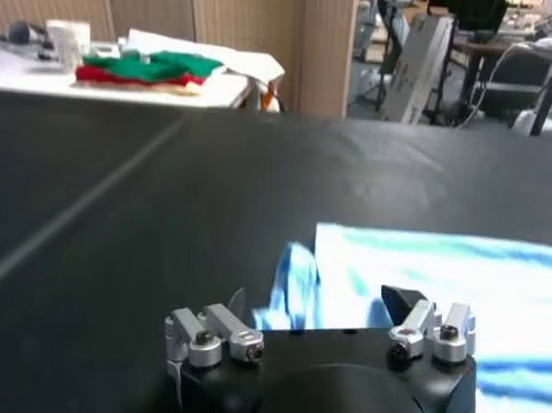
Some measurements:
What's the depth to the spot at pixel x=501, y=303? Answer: 0.237 metres
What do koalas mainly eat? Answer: Eucalyptus leaves
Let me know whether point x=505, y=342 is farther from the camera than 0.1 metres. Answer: Yes
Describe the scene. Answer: A robot gripper is positioned over a black surface with a light blue and white cloth lying on the right. Behind it, a white table holds a pile of green, red and white fabric. The background on the right looks like a cluttered workspace with furniture and cables.
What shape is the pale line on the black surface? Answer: Long, straight and thin
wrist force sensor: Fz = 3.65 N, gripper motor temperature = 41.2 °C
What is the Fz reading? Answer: The Fz reading is 3.65 N.
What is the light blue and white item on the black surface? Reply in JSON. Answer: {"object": "cloth"}
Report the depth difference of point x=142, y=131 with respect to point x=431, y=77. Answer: -1.704 metres
